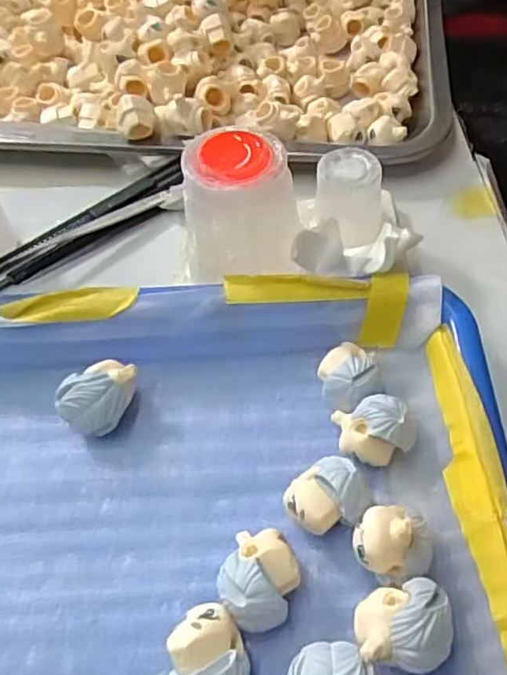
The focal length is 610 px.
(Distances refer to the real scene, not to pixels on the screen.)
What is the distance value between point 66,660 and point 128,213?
19.3cm

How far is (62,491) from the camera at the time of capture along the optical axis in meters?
0.230

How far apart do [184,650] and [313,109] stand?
27.1 cm

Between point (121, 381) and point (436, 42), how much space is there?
28.1cm

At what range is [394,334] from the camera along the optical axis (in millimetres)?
245

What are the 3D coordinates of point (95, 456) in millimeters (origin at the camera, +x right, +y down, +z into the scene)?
(-56, 43, 238)

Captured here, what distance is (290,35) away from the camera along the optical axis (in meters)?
0.397

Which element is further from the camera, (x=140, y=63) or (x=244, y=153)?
(x=140, y=63)

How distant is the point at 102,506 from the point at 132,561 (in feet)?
0.076

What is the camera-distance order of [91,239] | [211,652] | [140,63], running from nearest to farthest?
[211,652], [91,239], [140,63]

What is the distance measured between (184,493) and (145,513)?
0.014 metres

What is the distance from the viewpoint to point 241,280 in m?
0.247

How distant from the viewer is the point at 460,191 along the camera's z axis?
0.307 metres

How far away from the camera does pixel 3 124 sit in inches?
13.56

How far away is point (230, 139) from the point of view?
0.770 feet

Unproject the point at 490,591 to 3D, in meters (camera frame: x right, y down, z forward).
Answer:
(0.069, 0.074, 0.174)

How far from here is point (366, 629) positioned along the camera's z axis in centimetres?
17.7

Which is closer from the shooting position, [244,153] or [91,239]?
[244,153]

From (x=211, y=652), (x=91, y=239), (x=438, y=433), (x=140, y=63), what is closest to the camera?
(x=211, y=652)

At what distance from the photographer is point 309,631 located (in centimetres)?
19.5

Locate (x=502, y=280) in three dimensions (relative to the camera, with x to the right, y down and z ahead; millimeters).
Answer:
(118, -27, 274)

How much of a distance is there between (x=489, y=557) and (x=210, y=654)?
0.084m

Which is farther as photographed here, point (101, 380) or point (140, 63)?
point (140, 63)
